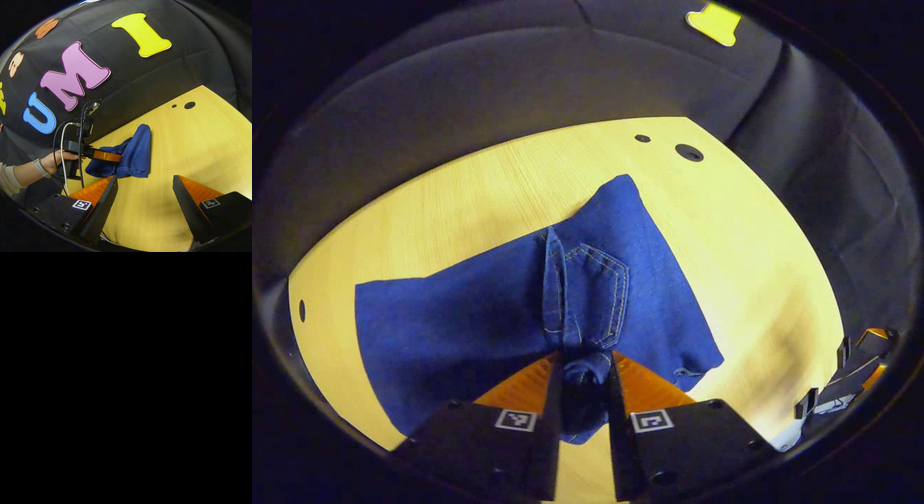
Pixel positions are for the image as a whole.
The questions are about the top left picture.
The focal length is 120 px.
The distance from the camera to the table at 214,146 comes out to 22.2 centimetres.
The table at 214,146 and point 127,166 sit about 28.7 centimetres from each other.
The distance between the lens and point 76,67 is 43.9 centimetres.
